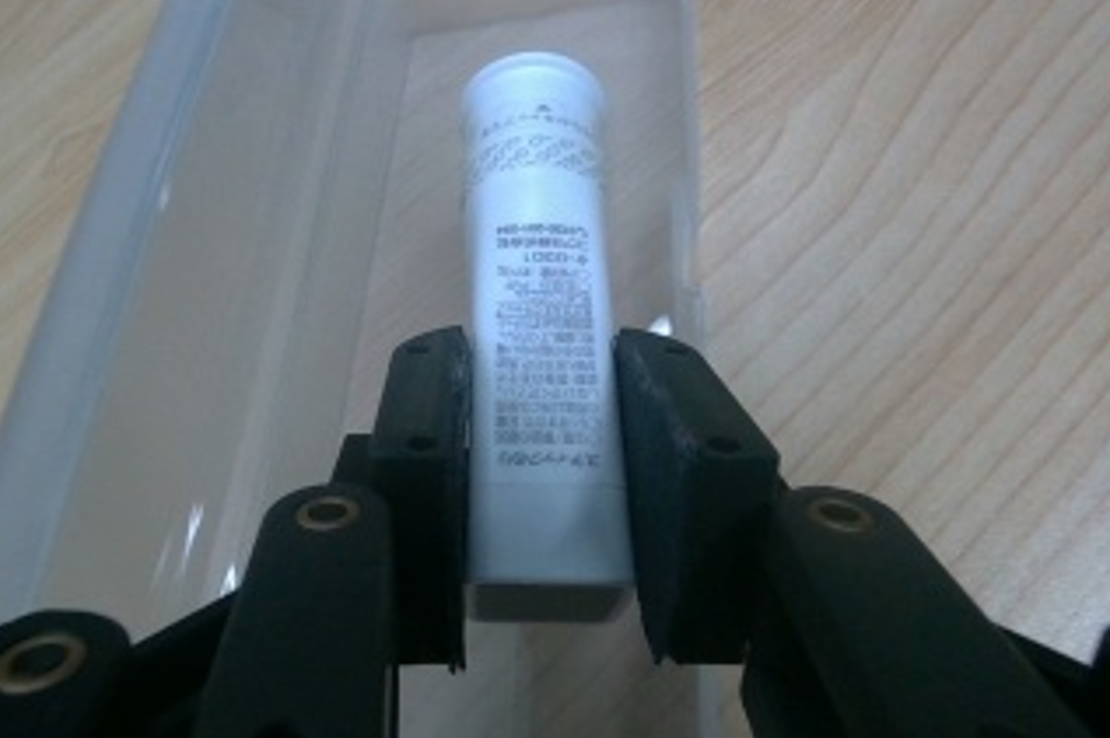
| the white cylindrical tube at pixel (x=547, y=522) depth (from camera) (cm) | 9.0 |
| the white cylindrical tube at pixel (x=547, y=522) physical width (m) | 0.018 |
